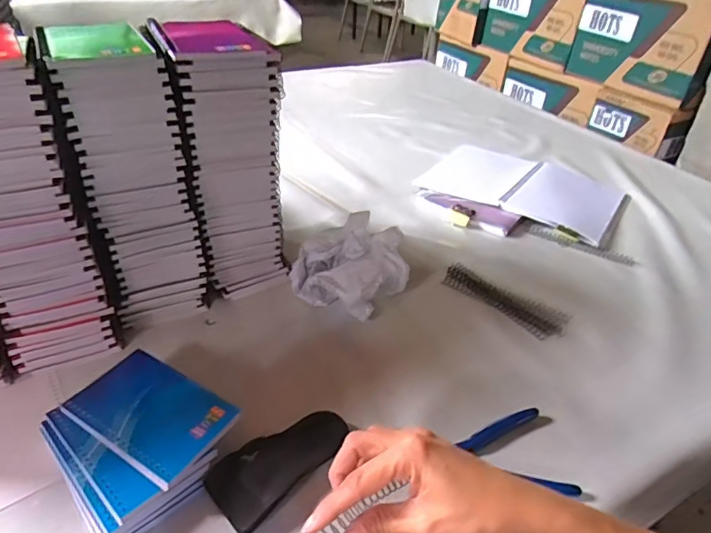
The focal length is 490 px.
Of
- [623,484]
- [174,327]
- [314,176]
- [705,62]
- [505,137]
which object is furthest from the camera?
[705,62]

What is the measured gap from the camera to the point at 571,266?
2.184 feet

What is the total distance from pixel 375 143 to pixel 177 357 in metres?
0.598

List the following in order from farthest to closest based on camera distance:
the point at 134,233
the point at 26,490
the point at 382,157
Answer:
the point at 382,157 > the point at 134,233 > the point at 26,490

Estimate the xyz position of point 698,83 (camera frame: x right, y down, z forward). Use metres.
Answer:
(0.937, -0.500, 1.345)

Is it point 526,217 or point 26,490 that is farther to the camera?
point 526,217

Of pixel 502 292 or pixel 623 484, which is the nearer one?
pixel 623 484

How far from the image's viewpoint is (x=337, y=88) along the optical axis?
1245 millimetres

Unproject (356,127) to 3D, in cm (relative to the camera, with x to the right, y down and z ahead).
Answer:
(0.1, -28.6, 101.4)

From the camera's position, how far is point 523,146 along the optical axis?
1029mm

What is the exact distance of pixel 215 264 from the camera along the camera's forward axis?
564 millimetres

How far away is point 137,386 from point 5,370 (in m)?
0.143

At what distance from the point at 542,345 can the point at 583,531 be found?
10.75 inches

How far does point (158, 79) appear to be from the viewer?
418mm

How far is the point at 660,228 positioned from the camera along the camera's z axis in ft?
2.439

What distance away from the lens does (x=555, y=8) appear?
5.201ft

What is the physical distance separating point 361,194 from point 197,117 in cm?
35.4

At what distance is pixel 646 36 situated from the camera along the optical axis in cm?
137.5

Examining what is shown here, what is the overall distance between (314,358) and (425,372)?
0.115 meters

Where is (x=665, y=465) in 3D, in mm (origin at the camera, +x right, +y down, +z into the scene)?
(286, 184, 454)

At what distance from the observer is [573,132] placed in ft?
3.262

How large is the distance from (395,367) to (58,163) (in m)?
0.348

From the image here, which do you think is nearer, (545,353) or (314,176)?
(545,353)
